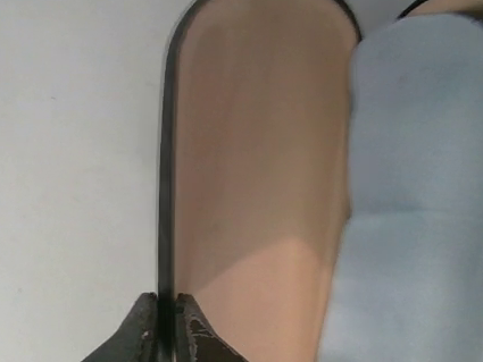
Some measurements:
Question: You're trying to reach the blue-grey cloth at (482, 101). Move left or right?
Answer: right

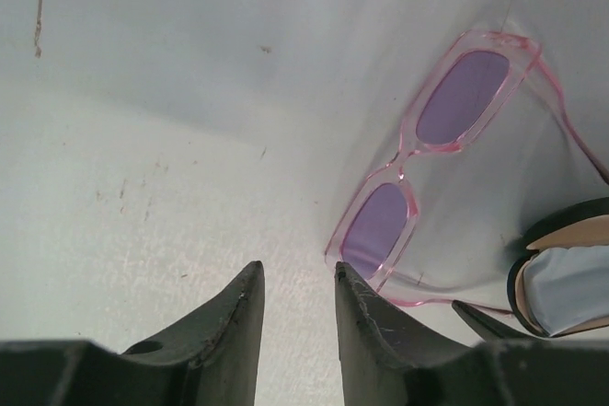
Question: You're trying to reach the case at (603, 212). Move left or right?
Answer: right

